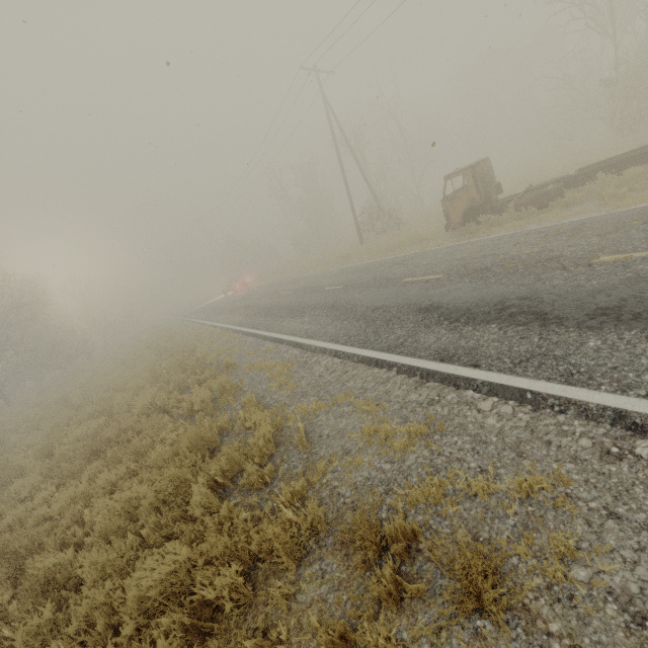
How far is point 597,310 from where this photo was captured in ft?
14.8

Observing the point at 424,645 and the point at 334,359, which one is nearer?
the point at 424,645

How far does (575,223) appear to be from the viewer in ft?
27.8

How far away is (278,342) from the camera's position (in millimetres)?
10461

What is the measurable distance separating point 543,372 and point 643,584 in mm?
2269

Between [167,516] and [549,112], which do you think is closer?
[167,516]

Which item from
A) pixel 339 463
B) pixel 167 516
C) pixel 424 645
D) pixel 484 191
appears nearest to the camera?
pixel 424 645

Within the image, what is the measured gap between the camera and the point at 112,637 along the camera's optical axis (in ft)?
11.1

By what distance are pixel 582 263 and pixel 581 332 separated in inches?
97.3

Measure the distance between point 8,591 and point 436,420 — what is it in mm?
6429

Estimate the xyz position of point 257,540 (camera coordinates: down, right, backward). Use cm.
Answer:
(226, -69, -338)

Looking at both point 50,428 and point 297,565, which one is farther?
point 50,428

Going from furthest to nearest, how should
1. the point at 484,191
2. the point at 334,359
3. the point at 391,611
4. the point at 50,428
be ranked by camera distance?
the point at 484,191
the point at 50,428
the point at 334,359
the point at 391,611

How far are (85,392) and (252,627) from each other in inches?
663

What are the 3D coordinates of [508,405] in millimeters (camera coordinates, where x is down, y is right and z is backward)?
(979, 2219, -3891)

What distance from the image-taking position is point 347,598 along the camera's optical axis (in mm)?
2740

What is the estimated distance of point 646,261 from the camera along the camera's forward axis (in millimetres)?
5070

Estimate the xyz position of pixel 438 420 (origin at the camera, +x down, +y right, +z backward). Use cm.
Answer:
(126, 149, -421)

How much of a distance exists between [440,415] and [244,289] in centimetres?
3118

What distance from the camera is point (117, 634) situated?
11.5ft
